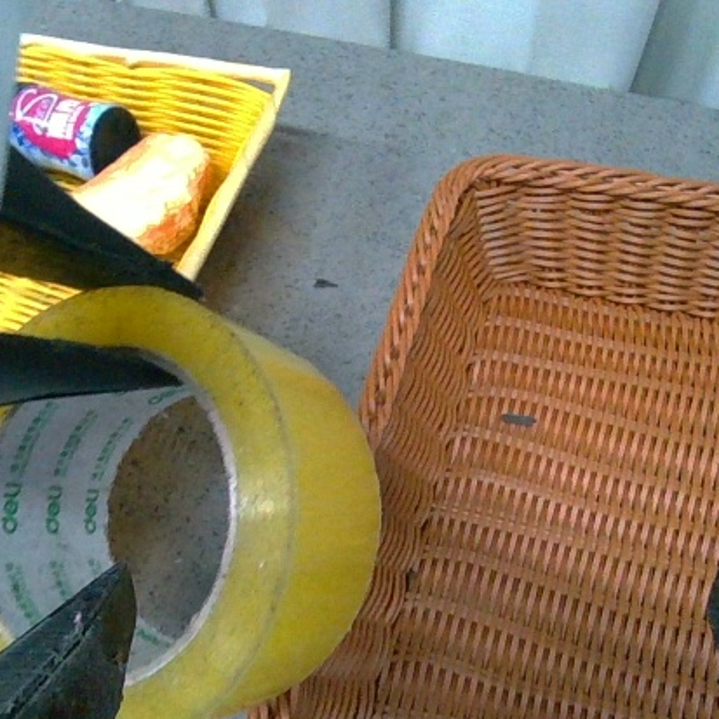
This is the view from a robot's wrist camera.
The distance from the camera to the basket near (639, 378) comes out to 336 mm.
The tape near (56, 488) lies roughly 137 mm from the fingertips.
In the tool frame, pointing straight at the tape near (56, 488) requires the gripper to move down.
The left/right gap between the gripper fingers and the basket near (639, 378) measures 131 mm right.
